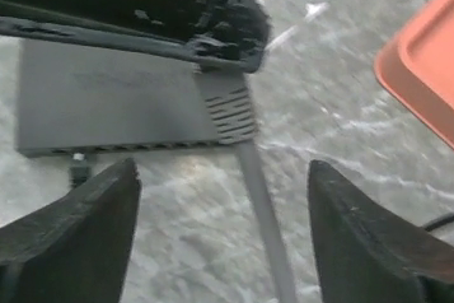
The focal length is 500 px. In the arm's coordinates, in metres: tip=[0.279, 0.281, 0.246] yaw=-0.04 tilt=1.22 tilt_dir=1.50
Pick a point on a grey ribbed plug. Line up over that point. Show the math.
Grey ribbed plug: at (229, 107)
Where the gripper would land: (210, 241)
Offset right in the image: about 0.002 m
Offset up in the image: about 0.011 m
Image right, in the arm's axes = (cos(yaw), sin(yaw)) = (cos(-0.04), sin(-0.04)) = (0.999, -0.040)
Image up, in the arm's axes = (-sin(yaw), cos(yaw)) = (0.040, 0.999)
Move = offset right * image right + offset up * image up = 0.002 * (0.999, -0.040) + 0.011 * (0.040, 0.999) = (0.002, 0.011) m
Goal = tip + move = (0.279, 0.281) + (0.002, 0.011) = (0.281, 0.292) m
Distance to move = sqrt(0.002^2 + 0.011^2) = 0.011 m
Lined up to begin with (within 0.02 m)? 0.011 < 0.02, so yes
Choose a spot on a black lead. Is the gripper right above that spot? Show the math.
Black lead: at (78, 168)
Where the gripper would land: (210, 241)
Offset right in the image: about -0.096 m
Offset up in the image: about 0.048 m
Image right, in the arm's axes = (cos(yaw), sin(yaw)) = (cos(-0.04), sin(-0.04)) = (0.999, -0.040)
Image up, in the arm's axes = (-sin(yaw), cos(yaw)) = (0.040, 0.999)
Move = offset right * image right + offset up * image up = -0.096 * (0.999, -0.040) + 0.048 * (0.040, 0.999) = (-0.094, 0.052) m
Goal = tip + move = (0.279, 0.281) + (-0.094, 0.052) = (0.185, 0.333) m
Distance to move = sqrt((-0.094)^2 + 0.052^2) = 0.107 m
Lined up (within 0.02 m)? 0.107 >= 0.02, so no
